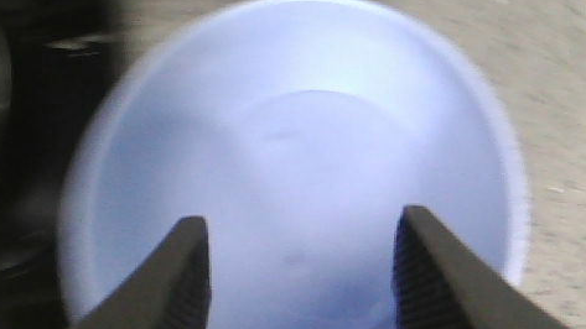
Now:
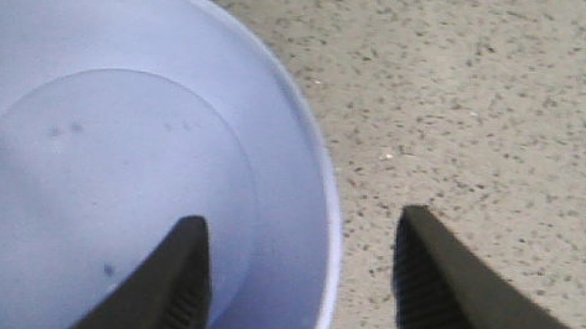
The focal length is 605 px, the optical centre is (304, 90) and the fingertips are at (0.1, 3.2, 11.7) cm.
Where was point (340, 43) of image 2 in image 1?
[516, 86]
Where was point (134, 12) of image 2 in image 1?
[354, 42]
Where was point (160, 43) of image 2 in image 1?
[370, 69]
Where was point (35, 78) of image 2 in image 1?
[262, 92]
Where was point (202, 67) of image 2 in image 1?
[403, 91]
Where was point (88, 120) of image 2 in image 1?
[301, 130]
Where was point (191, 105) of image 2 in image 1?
[388, 125]
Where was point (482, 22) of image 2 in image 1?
out of view
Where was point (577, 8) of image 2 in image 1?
out of view
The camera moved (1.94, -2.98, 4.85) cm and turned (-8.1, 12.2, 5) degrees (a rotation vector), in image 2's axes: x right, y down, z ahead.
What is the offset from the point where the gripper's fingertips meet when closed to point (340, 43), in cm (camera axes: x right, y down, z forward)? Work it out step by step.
In image 1: (516, 86)
Lens distortion: small
Corrected for the turn = (516, 86) rotated by (8.1, -12.2, -5) degrees = (376, -10)
Disparity in y = -10 - 43 = -53 px
Pixels from centre = -10 - 90 = -100 px
Depth = (focal length * move down - pixels from centre * move ahead) / disparity = (605 * (-2.98) - (-100) * 4.85) / (-53) = (-1802.9 - (-485)) / (-53) = -1317.9 / (-53) = 24.9 cm
Right of the camera = (x - centre x) * depth / focal length = (340 - 304) * 24.9 / 605 = 1.5 cm
Down from the camera = (y - centre y) * depth / focal length = (43 - 90) * 24.9 / 605 = -1.9 cm
From the fingertips = (right, down, depth) - fingertips = (1.5, -1.9, 24.9) - (0.1, 3.2, 11.7) = (1.4, -5.1, 13.2) cm
Between the fingers? no
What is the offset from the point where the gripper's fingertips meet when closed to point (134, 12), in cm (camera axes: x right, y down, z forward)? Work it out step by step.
In image 1: (354, 42)
Lens distortion: small
Corrected for the turn = (354, 42) rotated by (8.1, -12.2, -5) degrees = (216, -45)
Disparity in x = 216 - 134 = 82 px
Pixels from centre = 216 - 304 = -88 px
Depth = (focal length * move right - pixels from centre * move ahead) / disparity = (605 * 1.94 - (-88) * 4.85) / 82 = (1173.7 - (-426.8)) / 82 = 1600.5 / 82 = 19.5 cm
Right of the camera = (x - centre x) * depth / focal length = (134 - 304) * 19.5 / 605 = -5.5 cm
Down from the camera = (y - centre y) * depth / focal length = (12 - 90) * 19.5 / 605 = -2.5 cm
From the fingertips = (right, down, depth) - fingertips = (-5.5, -2.5, 19.5) - (0.1, 3.2, 11.7) = (-5.6, -5.7, 7.8) cm
Between the fingers? no
